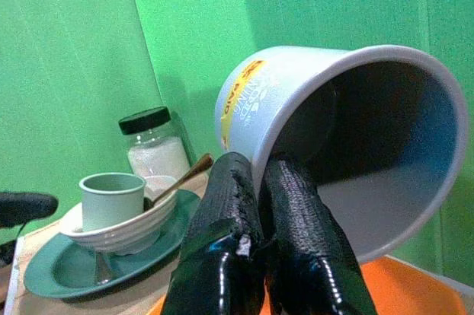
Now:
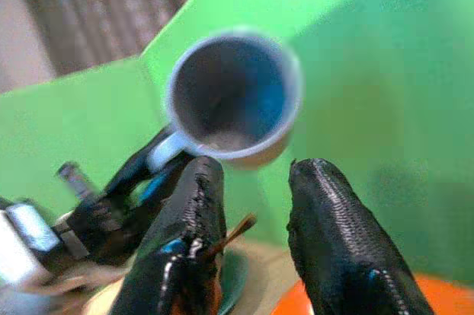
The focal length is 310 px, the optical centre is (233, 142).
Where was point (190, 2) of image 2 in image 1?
out of view
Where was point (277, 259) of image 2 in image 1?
hidden
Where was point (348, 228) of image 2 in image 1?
on the gripper
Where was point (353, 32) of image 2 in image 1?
out of view
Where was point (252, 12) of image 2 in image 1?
out of view
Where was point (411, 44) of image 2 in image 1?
out of view
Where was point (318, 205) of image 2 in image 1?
on the gripper
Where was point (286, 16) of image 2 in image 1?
out of view
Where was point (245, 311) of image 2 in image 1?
hidden
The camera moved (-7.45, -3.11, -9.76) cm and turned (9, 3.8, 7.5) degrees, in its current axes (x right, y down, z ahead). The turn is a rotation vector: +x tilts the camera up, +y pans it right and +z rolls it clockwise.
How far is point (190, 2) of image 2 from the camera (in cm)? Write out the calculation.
Same point in image 1: out of view, so can't triangulate
Depth ≈ 49.8 cm
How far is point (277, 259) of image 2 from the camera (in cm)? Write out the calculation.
Same point in image 1: hidden, so can't triangulate
Depth ≈ 51.7 cm
